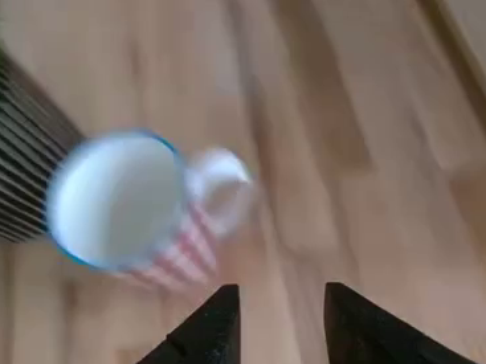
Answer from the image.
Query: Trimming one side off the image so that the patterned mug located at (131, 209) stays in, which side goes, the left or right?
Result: right
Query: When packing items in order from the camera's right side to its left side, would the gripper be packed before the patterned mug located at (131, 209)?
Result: yes
